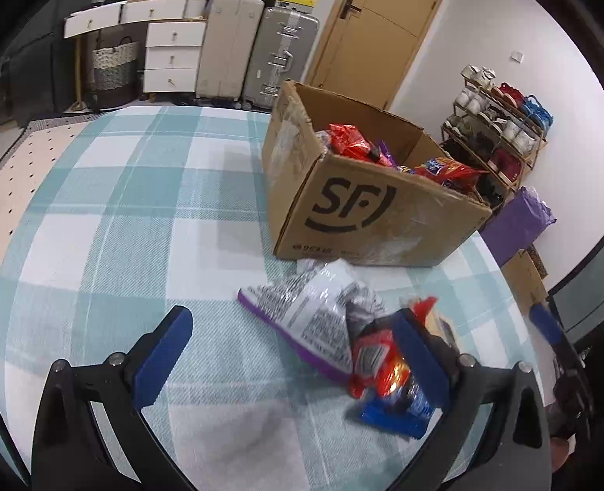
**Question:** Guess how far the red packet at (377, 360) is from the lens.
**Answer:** 4.8 inches

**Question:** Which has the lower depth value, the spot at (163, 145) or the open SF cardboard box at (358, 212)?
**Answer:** the open SF cardboard box at (358, 212)

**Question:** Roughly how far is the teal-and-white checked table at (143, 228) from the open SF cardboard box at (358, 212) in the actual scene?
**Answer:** 6.9 inches

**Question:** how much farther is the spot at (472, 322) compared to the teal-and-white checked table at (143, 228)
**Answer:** 2.3 inches

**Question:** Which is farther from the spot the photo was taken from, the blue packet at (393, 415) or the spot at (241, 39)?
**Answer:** the spot at (241, 39)

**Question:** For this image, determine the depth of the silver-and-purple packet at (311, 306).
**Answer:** 5.5 inches

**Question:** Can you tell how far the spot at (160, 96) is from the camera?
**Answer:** 46.7 inches

